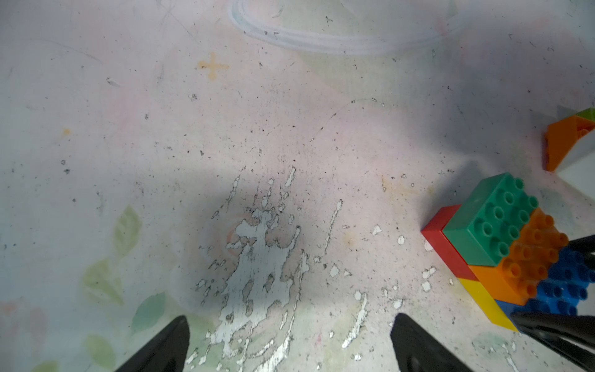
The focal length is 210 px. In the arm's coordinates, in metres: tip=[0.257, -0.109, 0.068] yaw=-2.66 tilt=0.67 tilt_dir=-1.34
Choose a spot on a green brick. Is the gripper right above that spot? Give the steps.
Green brick: at (484, 226)
Going straight down, the gripper lands at: (275, 287)
Error right in the image ≈ 0.136 m
Error up in the image ≈ 0.040 m
Image right, in the arm's axes = (cos(yaw), sin(yaw)) = (cos(-2.66), sin(-2.66)) = (-0.886, -0.463)
Image up, in the arm's axes = (-sin(yaw), cos(yaw)) = (0.463, -0.886)
Move = error right * image right + error up * image up = 0.136 * (-0.886, -0.463) + 0.040 * (0.463, -0.886) = (-0.102, -0.098) m
Goal = tip + move = (0.257, -0.109) + (-0.102, -0.098) = (0.155, -0.207) m
Length of the move = sqrt((-0.102)^2 + (-0.098)^2) = 0.141 m
Lined up (within 0.02 m)? 0.141 >= 0.02, so no
